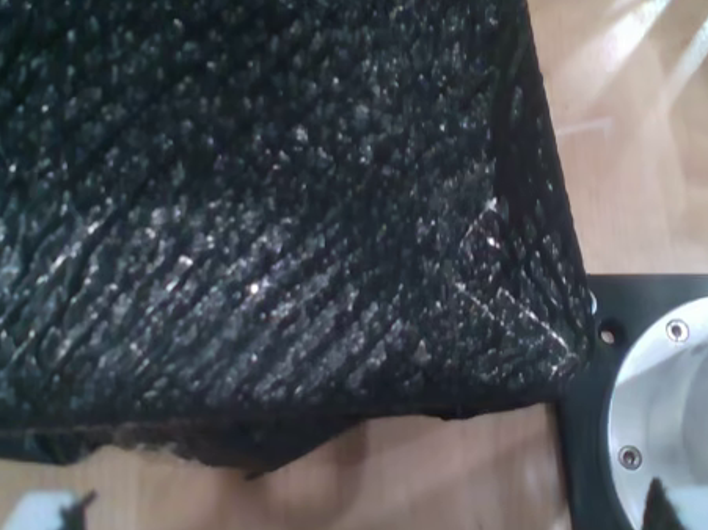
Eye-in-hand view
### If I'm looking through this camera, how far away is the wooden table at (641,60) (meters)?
0.416

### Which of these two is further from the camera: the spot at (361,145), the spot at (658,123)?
spot at (658,123)

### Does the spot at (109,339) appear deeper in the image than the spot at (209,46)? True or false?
False.

